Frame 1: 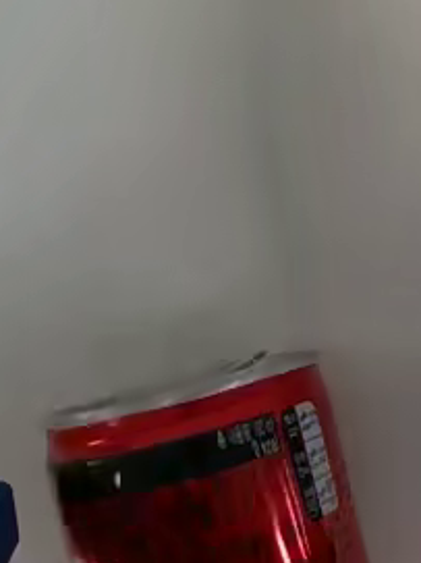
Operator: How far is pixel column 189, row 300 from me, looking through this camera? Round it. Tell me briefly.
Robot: Maybe 7 inches.
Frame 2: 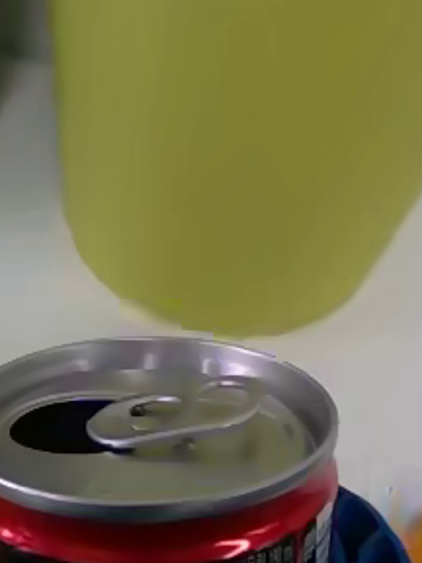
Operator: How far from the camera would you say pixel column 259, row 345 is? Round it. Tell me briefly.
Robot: 13 inches.
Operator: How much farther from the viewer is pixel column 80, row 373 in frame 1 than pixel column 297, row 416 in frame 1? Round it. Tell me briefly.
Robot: Close to 2 inches.
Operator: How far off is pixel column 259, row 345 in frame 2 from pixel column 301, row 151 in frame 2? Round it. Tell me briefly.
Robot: Around 4 inches.
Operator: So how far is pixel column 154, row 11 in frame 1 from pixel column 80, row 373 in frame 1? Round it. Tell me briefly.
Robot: I'd say 3 inches.
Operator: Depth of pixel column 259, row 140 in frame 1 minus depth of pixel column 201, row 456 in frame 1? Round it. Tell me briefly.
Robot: Roughly 2 inches farther from the camera.
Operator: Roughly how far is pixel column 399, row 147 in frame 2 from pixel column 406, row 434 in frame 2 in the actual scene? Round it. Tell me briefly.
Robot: Straight line: 5 inches.
